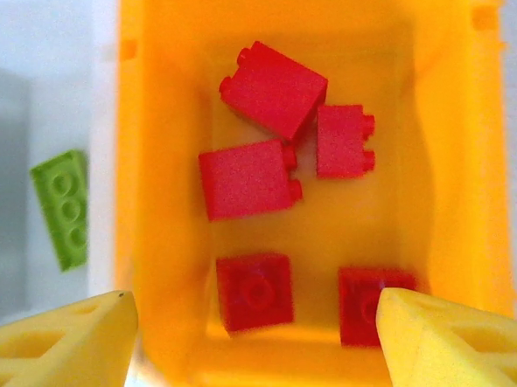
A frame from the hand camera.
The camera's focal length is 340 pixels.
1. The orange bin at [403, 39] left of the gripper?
no
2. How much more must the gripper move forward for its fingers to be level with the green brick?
4.3 in
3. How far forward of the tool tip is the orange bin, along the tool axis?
4.1 in
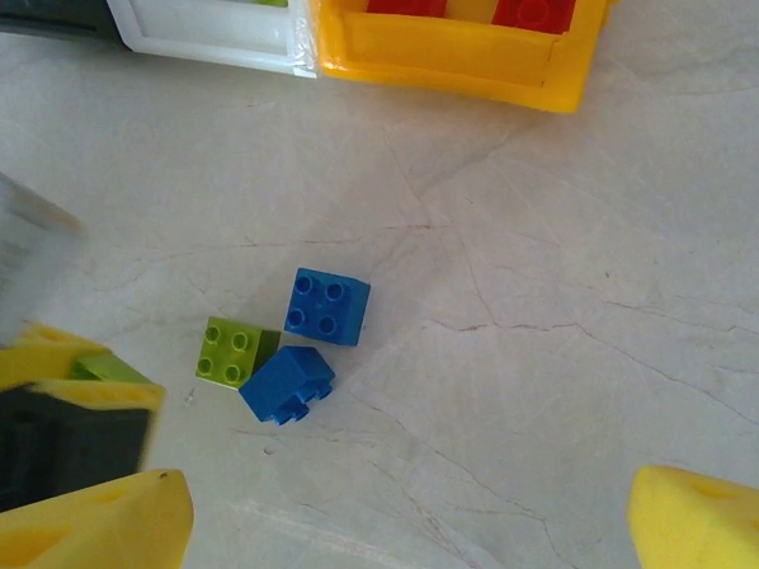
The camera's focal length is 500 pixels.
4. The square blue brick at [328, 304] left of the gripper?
yes
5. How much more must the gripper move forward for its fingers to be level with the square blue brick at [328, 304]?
5.6 in
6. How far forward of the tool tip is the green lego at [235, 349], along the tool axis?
5.5 in
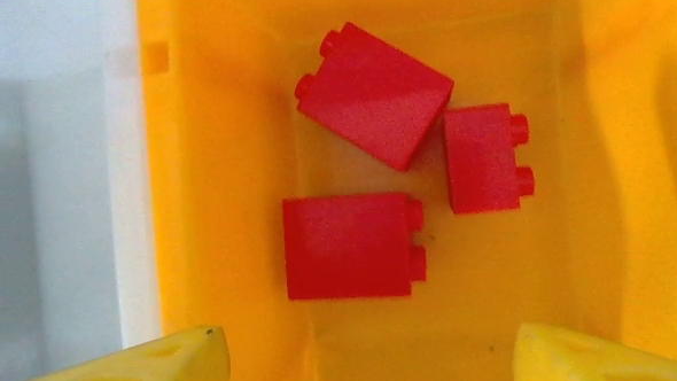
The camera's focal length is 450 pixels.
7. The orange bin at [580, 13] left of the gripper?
no
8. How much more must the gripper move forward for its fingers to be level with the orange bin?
3.1 in
